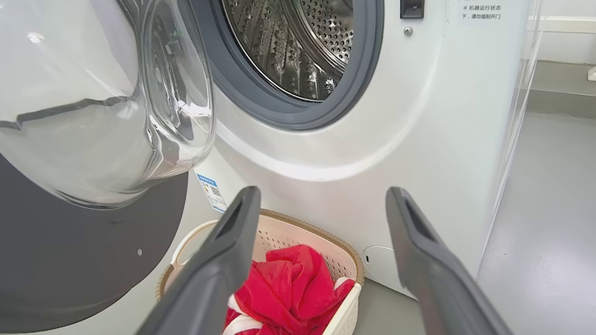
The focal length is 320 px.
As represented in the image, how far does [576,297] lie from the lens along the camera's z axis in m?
0.504

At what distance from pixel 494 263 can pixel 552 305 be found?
0.358 feet

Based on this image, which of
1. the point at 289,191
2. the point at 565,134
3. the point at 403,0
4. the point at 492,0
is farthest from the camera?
the point at 565,134

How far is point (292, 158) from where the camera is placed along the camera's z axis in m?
0.529

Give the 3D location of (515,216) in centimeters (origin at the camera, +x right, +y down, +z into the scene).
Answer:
(46.7, 10.7, 66.1)

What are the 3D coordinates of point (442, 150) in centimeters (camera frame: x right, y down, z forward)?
(15.5, -1.8, 33.9)

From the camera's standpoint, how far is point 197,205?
88.3cm

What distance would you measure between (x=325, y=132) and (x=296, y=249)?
0.229 metres

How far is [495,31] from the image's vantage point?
0.822ft

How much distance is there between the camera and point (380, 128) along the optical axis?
391 millimetres

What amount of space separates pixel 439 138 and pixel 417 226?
27.6cm

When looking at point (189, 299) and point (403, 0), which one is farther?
point (403, 0)

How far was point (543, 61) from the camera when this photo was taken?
3.522 feet

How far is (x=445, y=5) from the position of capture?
264mm

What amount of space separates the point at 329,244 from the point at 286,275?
93 mm

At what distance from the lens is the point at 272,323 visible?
453 millimetres

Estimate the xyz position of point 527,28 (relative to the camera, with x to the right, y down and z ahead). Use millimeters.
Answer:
(181, -111, 242)

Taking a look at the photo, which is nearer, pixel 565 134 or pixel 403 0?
pixel 403 0

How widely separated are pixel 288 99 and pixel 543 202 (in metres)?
0.611

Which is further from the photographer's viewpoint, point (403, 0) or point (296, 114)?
point (296, 114)

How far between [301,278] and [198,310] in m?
0.431

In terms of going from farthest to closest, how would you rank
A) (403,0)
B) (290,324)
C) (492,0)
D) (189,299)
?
(290,324), (403,0), (492,0), (189,299)

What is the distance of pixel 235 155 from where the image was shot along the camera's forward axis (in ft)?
1.960
